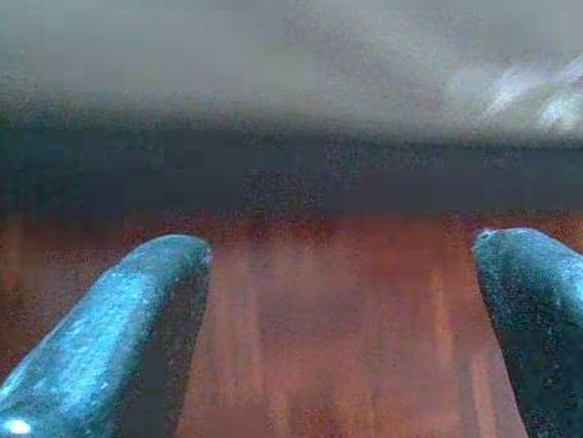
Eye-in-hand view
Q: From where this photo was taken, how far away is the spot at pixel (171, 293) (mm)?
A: 76
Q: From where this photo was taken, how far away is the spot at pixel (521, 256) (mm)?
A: 81
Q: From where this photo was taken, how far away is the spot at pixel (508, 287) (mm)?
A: 84
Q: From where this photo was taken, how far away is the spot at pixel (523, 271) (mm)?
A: 78
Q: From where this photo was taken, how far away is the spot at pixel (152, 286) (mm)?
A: 73
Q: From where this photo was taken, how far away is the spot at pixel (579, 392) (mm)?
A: 62
